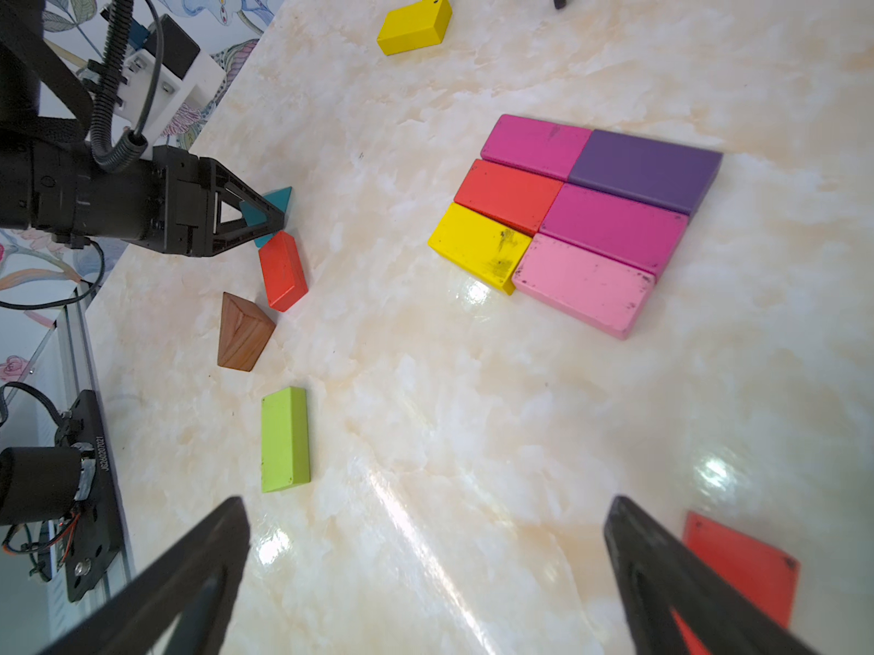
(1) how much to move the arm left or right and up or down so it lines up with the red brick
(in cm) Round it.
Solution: 11 right / 4 down
